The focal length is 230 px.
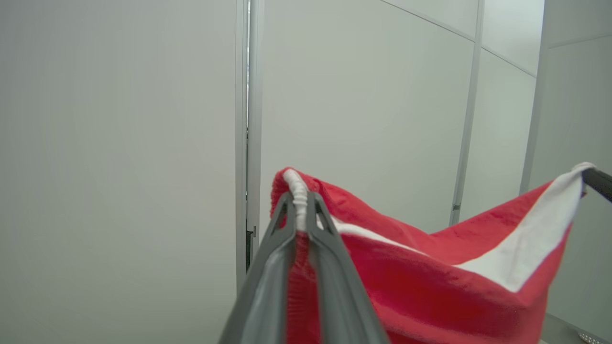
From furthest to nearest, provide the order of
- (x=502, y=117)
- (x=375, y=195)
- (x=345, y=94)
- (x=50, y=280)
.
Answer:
(x=502, y=117), (x=375, y=195), (x=345, y=94), (x=50, y=280)

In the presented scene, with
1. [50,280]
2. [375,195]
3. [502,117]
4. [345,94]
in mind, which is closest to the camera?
[50,280]

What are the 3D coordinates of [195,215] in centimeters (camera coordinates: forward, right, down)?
(61.7, -29.3, 9.0)

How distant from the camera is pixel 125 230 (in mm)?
541

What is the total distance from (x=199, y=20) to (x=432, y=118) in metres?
0.91

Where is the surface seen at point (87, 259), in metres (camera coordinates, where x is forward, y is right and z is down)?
(0.509, -0.496, 0.177)

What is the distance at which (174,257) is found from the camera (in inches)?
23.77

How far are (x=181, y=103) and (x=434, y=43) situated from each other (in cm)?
94.6

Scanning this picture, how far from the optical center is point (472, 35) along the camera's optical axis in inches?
39.63

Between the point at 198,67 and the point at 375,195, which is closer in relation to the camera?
the point at 198,67

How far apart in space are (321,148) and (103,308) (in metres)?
0.71

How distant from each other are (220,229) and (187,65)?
1.398 ft

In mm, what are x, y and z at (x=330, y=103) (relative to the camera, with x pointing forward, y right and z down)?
(752, 75, -250)

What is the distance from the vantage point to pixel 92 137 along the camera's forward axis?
484 millimetres

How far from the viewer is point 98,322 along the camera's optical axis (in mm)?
536

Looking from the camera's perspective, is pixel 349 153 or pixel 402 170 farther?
pixel 402 170

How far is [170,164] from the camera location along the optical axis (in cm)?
57.0

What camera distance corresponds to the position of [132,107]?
1.679 feet

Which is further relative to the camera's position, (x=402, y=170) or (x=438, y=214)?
(x=438, y=214)

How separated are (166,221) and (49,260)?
24.0 centimetres

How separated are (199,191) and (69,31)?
1.369ft

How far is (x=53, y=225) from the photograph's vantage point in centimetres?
47.1

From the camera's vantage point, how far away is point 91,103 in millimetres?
474
